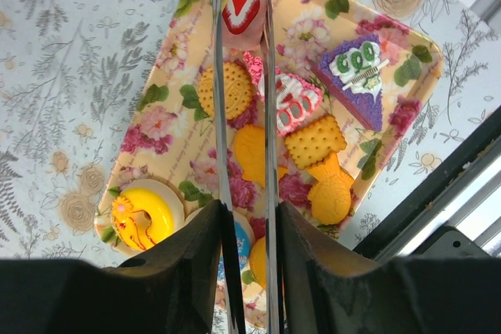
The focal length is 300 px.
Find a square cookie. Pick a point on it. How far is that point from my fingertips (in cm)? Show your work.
Where the fingertips would meet: pixel (250, 207), depth ≈ 14.9 cm
Square cookie: pixel (314, 139), depth ≈ 25.5 cm
Ahead = object depth - fingertip depth = 25.5 - 14.9 = 10.6 cm
Right of the fingertips ≈ 5.4 cm
Down from the fingertips ≈ -4.5 cm
Straight-line distance = √(ahead² + right² + down²) = √(10.6² + 5.4² + (-4.5)²) = 12.7 cm
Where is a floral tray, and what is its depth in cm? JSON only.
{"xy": [156, 129], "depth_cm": 28.3}
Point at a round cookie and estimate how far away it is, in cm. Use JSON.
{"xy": [236, 89], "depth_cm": 25.4}
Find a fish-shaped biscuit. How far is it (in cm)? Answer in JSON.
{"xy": [332, 195], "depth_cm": 25.3}
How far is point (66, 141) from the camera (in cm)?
30.4
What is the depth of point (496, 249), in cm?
26.2
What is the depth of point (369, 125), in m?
0.237
